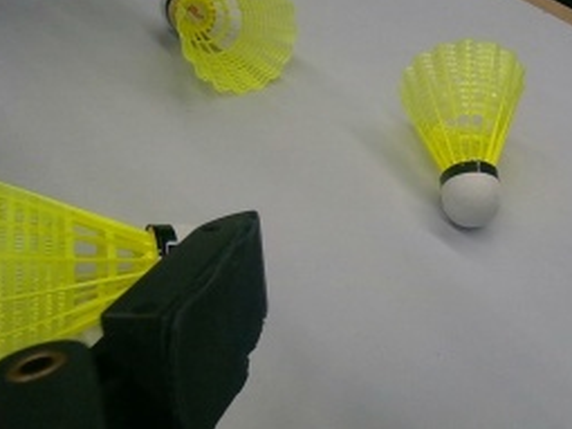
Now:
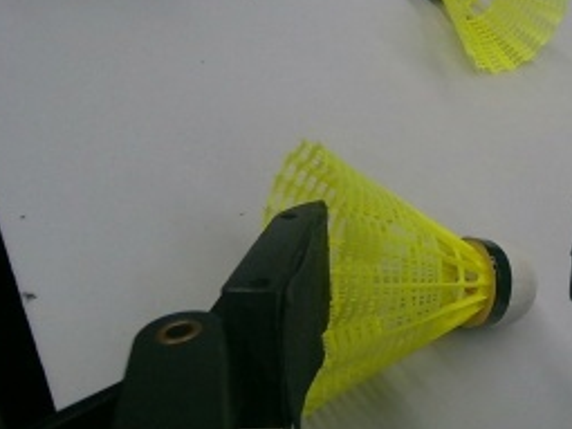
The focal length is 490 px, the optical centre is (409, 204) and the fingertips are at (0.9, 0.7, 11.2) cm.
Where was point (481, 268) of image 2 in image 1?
[149, 247]
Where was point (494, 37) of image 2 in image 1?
[243, 63]
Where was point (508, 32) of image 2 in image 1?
[255, 57]
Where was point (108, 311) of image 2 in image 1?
out of view
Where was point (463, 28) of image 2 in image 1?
[199, 57]
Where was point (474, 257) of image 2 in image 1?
[141, 238]
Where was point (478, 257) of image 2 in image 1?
[148, 238]
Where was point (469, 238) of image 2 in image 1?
[150, 225]
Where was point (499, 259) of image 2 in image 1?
[164, 238]
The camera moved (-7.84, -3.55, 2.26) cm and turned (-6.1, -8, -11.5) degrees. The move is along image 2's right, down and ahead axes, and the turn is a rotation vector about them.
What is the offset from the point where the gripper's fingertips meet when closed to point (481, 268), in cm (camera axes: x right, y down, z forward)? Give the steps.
In image 1: (149, 247)
Lens distortion: small
Corrected for the turn = (149, 247) rotated by (6.1, 8, 11.5) degrees = (232, 151)
Shift in x = 232 − 481 = -249 px
Pixels from centre = 232 − 409 = -177 px
Depth = (focal length × move right − pixels from centre × move ahead) ÷ shift = (490 × (-7.84) − (-177) × 2.26) ÷ (-249) = (-3841.6 − (-400.02)) ÷ (-249) = -3441.58 ÷ (-249) = 13.8 cm
Right of the camera = (x − centre x) × depth ÷ focal length = (481 − 409) × 13.8 ÷ 490 = 2.0 cm
Down from the camera = (y − centre y) × depth ÷ focal length = (268 − 204) × 13.8 ÷ 490 = 1.8 cm
Offset = (right, down, depth) − fingertips = (2.0, 1.8, 13.8) − (0.9, 0.7, 11.2) = (1.1, 1.1, 2.6) cm
Is that point where the fingertips would close? no
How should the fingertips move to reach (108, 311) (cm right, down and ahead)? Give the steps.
In image 1: out of view, so can't triangulate
Estimated depth ≈ 13.3 cm
Right of the camera = (x − centre x) × depth ÷ focal length = (108 − 409) × 13.3 ÷ 490 = -8.2 cm
Down from the camera = (y − centre y) × depth ÷ focal length = (311 − 204) × 13.3 ÷ 490 = 2.9 cm
Offset = (right, down, depth) − fingertips = (-8.2, 2.9, 13.3) − (0.9, 0.7, 11.2) = (-9.1, 2.2, 2.1) cm
Is that point where the fingertips would close? no
